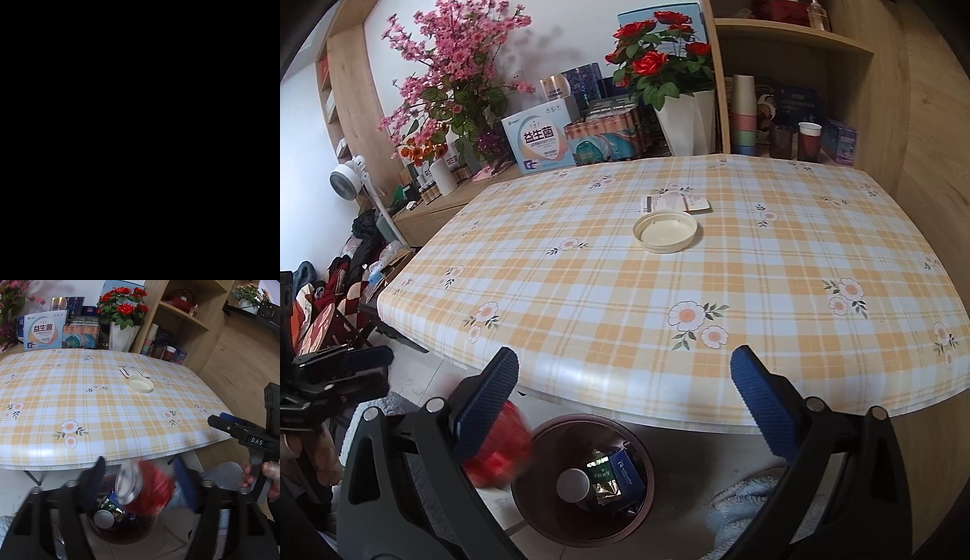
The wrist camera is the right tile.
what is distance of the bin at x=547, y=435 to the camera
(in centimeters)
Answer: Around 43 centimeters.
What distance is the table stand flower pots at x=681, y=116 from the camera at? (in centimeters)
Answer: Around 56 centimeters.
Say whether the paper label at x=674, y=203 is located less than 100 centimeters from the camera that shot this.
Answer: Yes.
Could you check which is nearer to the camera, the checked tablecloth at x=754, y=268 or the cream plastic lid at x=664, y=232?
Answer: The checked tablecloth.
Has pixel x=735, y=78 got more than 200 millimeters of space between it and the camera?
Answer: Yes.
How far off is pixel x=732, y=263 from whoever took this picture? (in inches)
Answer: Around 12 inches.
